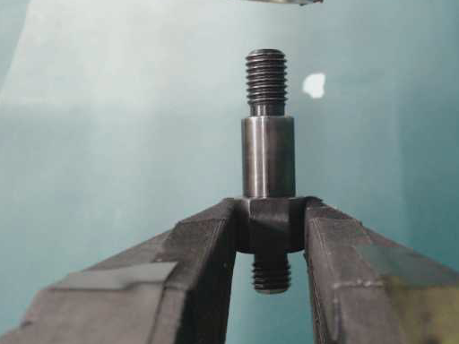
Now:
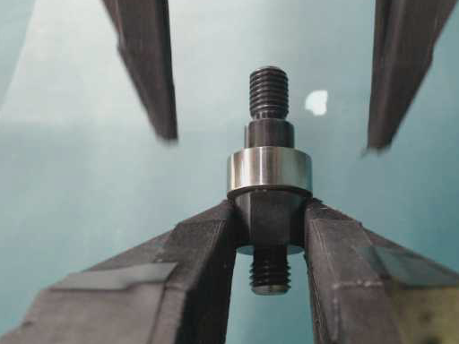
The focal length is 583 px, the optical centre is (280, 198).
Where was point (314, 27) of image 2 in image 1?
[312, 10]
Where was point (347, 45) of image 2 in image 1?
[345, 28]
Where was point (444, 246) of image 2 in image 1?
[441, 228]
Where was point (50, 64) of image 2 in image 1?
[50, 50]
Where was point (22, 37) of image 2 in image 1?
[22, 22]
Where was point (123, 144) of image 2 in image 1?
[122, 129]
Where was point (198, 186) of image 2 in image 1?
[197, 170]
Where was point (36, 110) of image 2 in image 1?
[36, 95]
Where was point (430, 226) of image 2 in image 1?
[428, 208]
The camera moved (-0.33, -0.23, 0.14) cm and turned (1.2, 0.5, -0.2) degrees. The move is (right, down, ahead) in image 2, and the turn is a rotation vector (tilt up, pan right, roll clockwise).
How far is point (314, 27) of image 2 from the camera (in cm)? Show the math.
Same point in image 1: (312, 10)
Lens distortion: small
With the camera's turn undone = (312, 10) rotated by (-1.2, -0.5, 0.2) degrees = (307, 24)
Disparity in x = 307 - 314 = -7 px, too small to triangulate
Depth ≈ 30.7 cm
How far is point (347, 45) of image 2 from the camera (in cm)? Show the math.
Same point in image 1: (345, 28)
Lens distortion: small
With the camera's turn undone = (345, 28) rotated by (-1.2, -0.5, 0.2) degrees = (340, 42)
Disparity in x = 340 - 347 = -7 px, too small to triangulate
Depth ≈ 30.0 cm
